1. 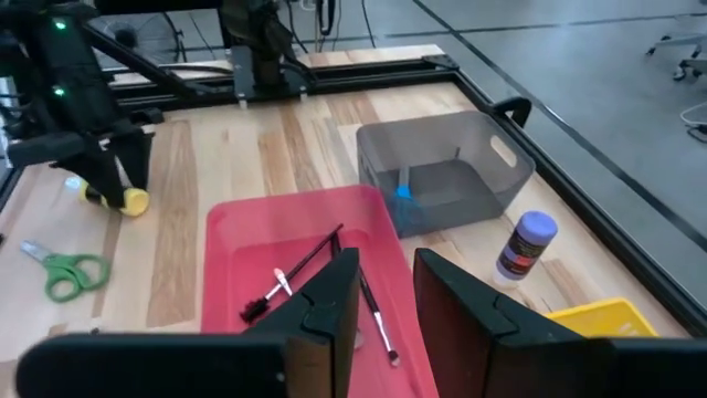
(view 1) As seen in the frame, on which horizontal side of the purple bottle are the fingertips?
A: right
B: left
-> B
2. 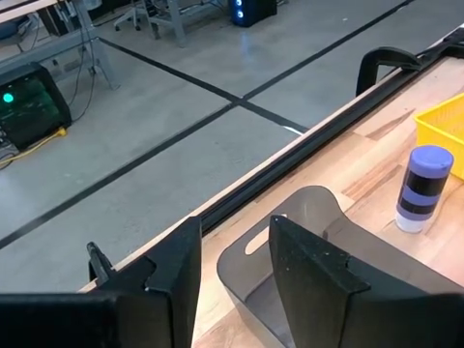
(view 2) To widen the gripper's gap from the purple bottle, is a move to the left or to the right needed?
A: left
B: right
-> A
